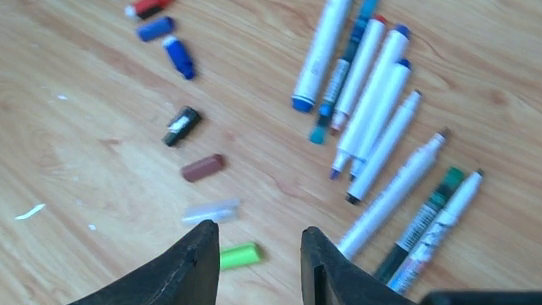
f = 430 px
Input: How far is it, along the gripper's heading, from the fingertips to the green cap at (240, 256), in centimetres? Format: JSON
Output: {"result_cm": 6.9}
Input: what sideways move puts the gripper in line with the blue cap at (154, 29), in centimetres? Format: JSON Positive means right.
Output: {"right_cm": -9.5}
Input: Please tell me the depth of the blue cap at (154, 29) as seen from the camera. Measure in centimetres. Format: JSON
Output: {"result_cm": 35.1}
Input: The green cap at (240, 256) is on the left or the right of the end effector? Format: JSON
Output: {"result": "left"}
